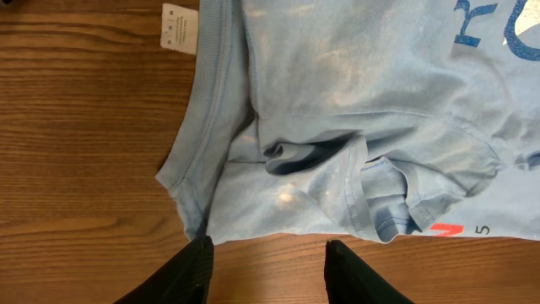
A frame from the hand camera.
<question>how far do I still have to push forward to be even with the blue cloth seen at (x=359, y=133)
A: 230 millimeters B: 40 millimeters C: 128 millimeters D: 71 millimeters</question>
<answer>C: 128 millimeters</answer>
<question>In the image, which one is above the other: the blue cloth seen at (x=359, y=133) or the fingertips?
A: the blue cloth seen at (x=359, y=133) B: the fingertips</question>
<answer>A: the blue cloth seen at (x=359, y=133)</answer>
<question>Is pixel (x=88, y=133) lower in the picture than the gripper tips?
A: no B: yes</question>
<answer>A: no</answer>
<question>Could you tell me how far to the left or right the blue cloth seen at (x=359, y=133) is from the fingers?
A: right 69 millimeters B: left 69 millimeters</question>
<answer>A: right 69 millimeters</answer>
